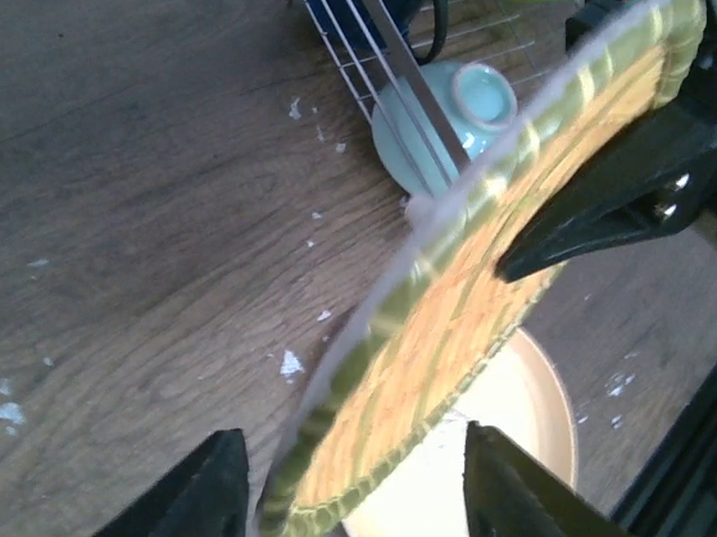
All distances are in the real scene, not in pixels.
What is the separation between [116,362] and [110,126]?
158 millimetres

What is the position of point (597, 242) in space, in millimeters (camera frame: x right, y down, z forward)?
(89, -9, 187)

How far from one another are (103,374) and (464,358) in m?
0.22

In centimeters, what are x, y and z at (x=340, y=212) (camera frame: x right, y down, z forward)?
(-1.4, -4.3, 38.6)

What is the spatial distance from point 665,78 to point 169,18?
0.35 meters

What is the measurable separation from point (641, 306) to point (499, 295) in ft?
1.20

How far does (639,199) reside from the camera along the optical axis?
188 millimetres

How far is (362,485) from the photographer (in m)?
0.16

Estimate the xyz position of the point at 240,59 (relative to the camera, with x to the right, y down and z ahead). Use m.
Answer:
(-0.091, -0.161, 0.387)

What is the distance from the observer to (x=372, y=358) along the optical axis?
74 millimetres

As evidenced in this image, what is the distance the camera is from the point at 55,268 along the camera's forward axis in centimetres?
30.1

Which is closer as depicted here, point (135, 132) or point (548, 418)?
point (135, 132)

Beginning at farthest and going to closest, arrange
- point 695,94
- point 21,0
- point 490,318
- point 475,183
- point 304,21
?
point 304,21 > point 21,0 > point 490,318 > point 695,94 > point 475,183

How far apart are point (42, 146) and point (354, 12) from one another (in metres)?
0.23

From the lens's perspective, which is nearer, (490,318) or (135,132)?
(490,318)

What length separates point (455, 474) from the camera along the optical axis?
36.2 centimetres

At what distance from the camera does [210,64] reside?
1.235 ft

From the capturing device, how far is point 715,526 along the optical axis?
0.45 m

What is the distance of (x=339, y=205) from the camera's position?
0.39 meters

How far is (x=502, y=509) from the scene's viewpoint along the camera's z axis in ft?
0.23

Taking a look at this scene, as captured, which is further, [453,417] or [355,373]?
[453,417]

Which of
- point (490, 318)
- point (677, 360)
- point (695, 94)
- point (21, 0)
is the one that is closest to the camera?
point (695, 94)

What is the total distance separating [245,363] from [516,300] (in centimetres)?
19.0
